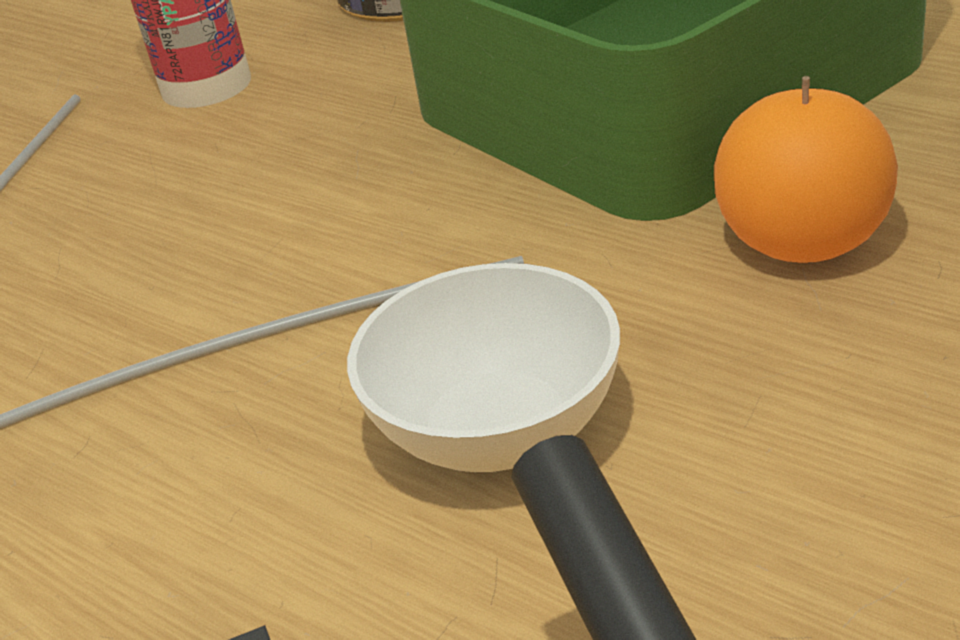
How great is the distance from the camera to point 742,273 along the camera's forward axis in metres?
0.498

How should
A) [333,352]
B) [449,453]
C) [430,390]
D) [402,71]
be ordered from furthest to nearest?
[402,71], [333,352], [430,390], [449,453]

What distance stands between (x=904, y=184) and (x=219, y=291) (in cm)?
29.1

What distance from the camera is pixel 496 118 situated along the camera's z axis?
57.8cm

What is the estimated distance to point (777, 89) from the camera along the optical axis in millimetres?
539

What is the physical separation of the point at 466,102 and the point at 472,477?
22.4 centimetres

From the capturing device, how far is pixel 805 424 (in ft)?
1.398

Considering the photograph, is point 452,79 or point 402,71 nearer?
point 452,79

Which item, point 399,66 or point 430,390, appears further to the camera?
point 399,66

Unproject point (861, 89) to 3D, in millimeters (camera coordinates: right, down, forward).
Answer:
(174, -105, 580)

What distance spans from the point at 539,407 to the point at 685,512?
0.069 m

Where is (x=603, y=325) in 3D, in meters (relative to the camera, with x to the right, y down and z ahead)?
(0.042, 0.002, 0.433)

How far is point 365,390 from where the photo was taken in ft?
1.398

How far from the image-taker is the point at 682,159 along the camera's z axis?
0.519 meters

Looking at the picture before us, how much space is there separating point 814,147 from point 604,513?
0.202 metres

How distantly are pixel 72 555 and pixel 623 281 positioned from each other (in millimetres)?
229

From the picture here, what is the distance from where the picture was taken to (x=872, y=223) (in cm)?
47.1

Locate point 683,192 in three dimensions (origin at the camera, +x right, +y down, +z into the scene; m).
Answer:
(0.085, -0.053, 0.529)

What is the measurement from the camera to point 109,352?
0.515m

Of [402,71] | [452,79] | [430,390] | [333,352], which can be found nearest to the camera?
[430,390]

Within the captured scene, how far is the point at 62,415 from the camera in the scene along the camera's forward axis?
48.7cm

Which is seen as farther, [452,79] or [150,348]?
[452,79]

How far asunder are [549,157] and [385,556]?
221 millimetres
